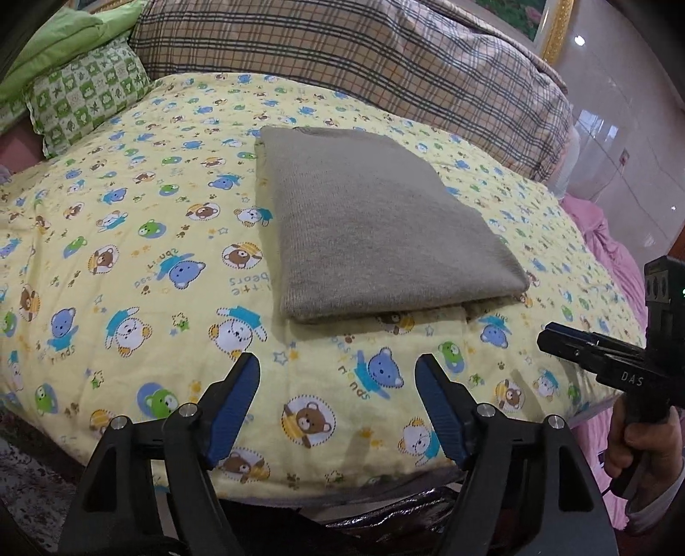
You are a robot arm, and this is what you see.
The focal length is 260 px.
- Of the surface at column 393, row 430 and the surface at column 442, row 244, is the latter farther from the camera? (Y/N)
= Y
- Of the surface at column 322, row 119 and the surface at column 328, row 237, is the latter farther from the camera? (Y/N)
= N
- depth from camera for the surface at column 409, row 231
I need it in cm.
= 20.4
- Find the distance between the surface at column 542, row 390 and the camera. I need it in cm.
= 18.1
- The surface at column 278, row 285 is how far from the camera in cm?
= 18.4
